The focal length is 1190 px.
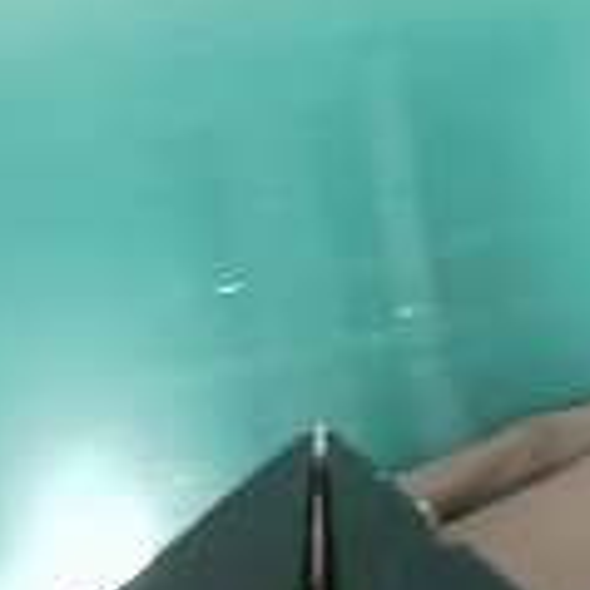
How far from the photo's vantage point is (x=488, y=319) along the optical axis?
0.49 m

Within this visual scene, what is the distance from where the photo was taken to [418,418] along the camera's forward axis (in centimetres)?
48.5

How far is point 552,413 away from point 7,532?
222 mm

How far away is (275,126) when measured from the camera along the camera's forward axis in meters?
0.52

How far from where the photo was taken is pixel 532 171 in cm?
51.2

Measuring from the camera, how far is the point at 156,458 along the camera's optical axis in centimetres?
48.0

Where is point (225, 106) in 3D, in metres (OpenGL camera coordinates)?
(-0.030, 0.082, -0.517)

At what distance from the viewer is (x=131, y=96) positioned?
518mm

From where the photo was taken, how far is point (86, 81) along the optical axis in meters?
0.52

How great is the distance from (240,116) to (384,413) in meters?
0.14

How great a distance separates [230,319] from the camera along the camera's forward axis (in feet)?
1.62

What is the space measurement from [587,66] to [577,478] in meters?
0.18

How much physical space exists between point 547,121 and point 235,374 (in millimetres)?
175

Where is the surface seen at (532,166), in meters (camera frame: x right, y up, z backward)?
(0.103, 0.056, -0.512)

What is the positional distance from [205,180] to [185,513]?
140 mm

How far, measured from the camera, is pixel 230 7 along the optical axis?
0.53 meters

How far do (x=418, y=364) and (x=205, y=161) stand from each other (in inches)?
4.95

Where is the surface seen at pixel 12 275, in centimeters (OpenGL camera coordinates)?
(-11.7, 0.8, -49.7)
